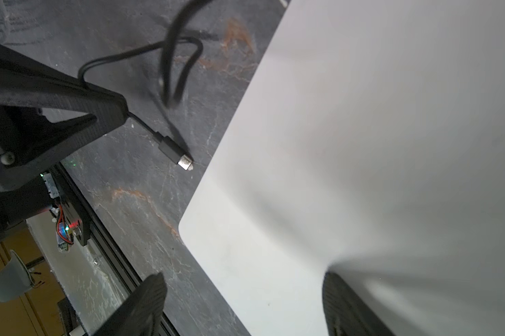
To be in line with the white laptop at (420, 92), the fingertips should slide 4.7 centimetres to the right.
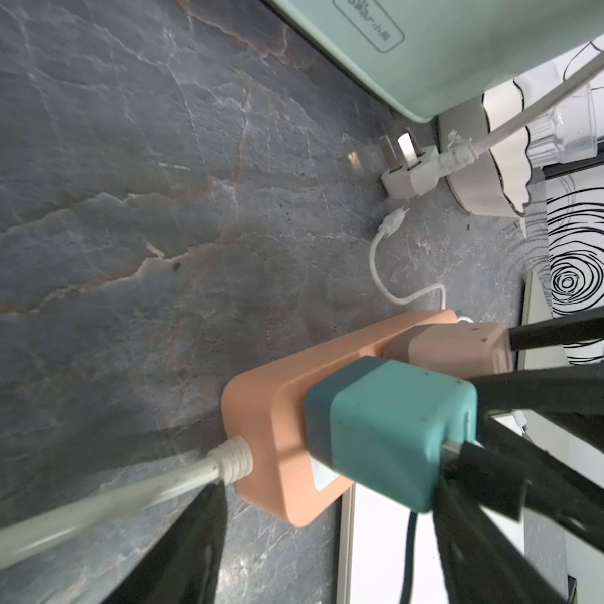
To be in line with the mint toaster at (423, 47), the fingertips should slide 4.7 centimetres to the right.
